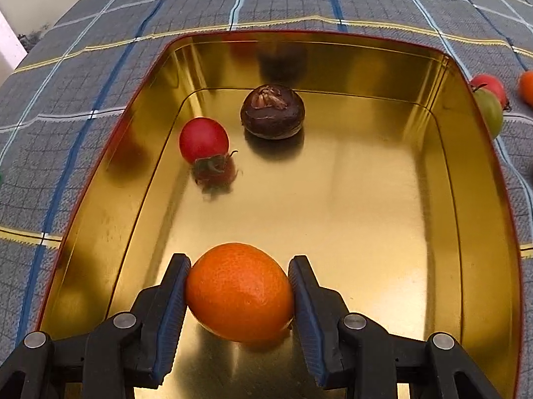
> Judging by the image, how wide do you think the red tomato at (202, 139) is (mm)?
~26 mm
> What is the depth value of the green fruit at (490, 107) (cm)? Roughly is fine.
~13 cm
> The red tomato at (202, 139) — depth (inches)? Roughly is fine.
~6 in
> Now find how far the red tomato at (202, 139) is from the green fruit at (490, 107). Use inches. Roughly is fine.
~7 in
